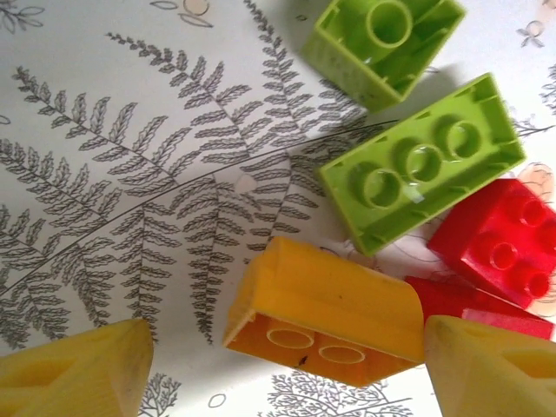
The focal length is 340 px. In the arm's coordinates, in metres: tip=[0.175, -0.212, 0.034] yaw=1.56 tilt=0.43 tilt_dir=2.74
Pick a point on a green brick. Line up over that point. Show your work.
Green brick: pixel (408, 174)
Where the gripper would land: (287, 332)
Offset right in the image ≈ 0.042 m
Offset up in the image ≈ 0.043 m
Image right, in the arm's axes = (cos(yaw), sin(yaw)) = (cos(1.56), sin(1.56)) = (0.011, 1.000)
Image up, in the arm's axes = (-sin(yaw), cos(yaw)) = (-1.000, 0.011)
Move = offset right · image right + offset up · image up = 0.042 · (0.011, 1.000) + 0.043 · (-1.000, 0.011) = (-0.043, 0.042) m
Target = tip + move = (0.175, -0.212) + (-0.043, 0.042) = (0.132, -0.170) m
Distance to move = √((-0.043)² + 0.042²) = 0.060 m
Lined up before moving (within 0.02 m)? 0.060 ≥ 0.02, so no
